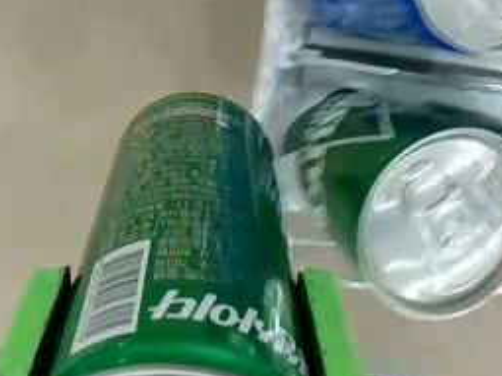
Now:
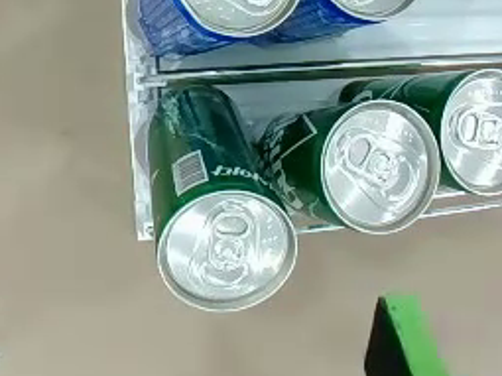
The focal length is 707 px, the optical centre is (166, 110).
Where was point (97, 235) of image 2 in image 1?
hidden
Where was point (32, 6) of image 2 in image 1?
out of view
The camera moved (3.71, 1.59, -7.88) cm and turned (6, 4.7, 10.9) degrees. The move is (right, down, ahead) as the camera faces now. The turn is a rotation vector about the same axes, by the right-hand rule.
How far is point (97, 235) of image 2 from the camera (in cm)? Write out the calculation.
Same point in image 1: hidden, so can't triangulate
Depth ~ 38.8 cm
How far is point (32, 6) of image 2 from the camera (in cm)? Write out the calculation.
Same point in image 1: out of view, so can't triangulate
Depth ~ 38.3 cm
